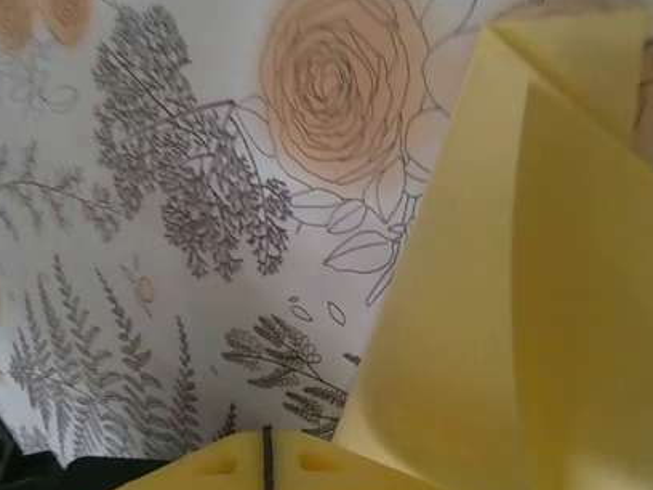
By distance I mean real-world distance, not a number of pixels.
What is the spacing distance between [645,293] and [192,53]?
10.7 cm

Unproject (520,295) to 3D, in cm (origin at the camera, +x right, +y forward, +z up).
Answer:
(3.0, 10.0, -0.8)

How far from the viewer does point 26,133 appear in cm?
21.1

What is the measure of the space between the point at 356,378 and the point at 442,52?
66 millimetres

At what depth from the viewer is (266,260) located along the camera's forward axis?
0.466 ft

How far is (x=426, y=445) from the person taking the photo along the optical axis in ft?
0.394

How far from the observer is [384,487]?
2.91 inches

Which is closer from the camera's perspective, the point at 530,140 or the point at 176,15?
the point at 530,140

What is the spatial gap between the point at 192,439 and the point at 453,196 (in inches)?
4.46

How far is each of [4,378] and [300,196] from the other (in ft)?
0.707

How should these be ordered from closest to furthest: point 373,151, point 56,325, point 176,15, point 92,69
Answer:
1. point 373,151
2. point 176,15
3. point 92,69
4. point 56,325

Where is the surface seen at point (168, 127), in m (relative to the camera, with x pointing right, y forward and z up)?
(-0.040, 0.157, 0.030)

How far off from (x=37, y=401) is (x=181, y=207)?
0.481 ft

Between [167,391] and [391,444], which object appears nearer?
[391,444]

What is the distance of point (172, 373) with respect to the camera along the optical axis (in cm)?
17.8

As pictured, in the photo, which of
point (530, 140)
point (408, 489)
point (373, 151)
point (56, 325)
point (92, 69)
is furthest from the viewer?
point (56, 325)

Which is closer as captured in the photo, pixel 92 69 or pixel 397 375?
pixel 397 375

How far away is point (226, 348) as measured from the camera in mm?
159

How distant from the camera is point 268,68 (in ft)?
0.427

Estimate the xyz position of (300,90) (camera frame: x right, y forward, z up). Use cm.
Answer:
(-0.5, 12.5, 3.1)

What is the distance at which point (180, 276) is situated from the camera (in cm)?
16.6

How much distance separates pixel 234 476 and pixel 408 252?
0.176 feet

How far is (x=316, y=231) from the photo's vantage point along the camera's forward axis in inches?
5.15
